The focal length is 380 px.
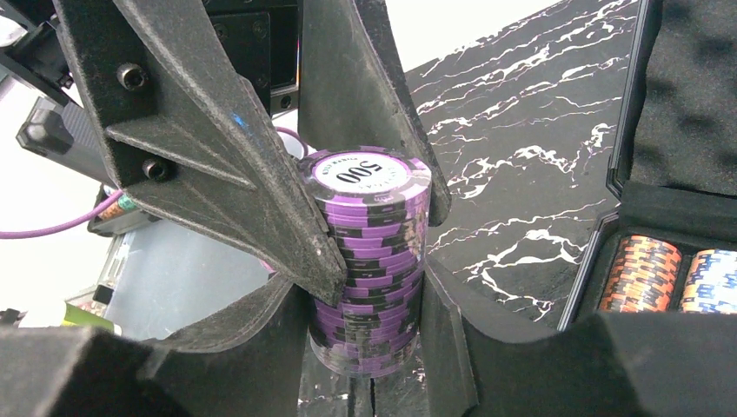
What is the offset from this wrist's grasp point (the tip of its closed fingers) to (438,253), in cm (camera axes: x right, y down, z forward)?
(7.8, 2.6, 26.4)

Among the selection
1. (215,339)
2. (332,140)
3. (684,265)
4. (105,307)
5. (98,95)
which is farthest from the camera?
(105,307)

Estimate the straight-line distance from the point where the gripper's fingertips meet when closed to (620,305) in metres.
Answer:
0.220

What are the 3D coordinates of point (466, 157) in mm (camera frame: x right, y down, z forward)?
(120, -67, 465)

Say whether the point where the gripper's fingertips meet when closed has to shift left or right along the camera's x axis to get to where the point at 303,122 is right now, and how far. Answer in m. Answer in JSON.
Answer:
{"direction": "left", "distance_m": 0.025}

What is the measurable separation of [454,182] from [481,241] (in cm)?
8.8

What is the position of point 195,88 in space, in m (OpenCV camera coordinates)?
(-0.038, -0.028, 0.083)

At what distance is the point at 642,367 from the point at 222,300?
1.874 feet

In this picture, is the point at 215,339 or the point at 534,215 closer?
the point at 215,339

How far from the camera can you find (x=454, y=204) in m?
0.436

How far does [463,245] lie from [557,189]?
111 millimetres

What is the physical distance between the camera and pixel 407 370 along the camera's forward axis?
361mm

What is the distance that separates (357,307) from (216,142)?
60 mm

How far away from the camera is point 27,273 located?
0.767m

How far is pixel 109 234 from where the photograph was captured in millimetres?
816

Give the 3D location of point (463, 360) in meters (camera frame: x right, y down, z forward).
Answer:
(0.019, 0.030, 0.076)

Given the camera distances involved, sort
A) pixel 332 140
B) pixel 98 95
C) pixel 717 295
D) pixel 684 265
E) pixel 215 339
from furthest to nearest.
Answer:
pixel 684 265, pixel 717 295, pixel 332 140, pixel 98 95, pixel 215 339

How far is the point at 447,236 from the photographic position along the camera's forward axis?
1.372ft

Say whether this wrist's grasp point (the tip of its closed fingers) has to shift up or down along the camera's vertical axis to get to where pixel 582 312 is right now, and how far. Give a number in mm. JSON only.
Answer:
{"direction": "down", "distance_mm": 57}

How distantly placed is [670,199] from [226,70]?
31.5 centimetres

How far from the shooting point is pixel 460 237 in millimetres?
410

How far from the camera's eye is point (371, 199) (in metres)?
0.095

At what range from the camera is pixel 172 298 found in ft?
1.966

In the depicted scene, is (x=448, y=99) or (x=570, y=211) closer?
(x=570, y=211)

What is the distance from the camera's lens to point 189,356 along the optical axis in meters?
0.047

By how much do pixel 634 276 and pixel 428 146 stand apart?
0.236 meters

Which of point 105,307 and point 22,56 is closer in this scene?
point 22,56
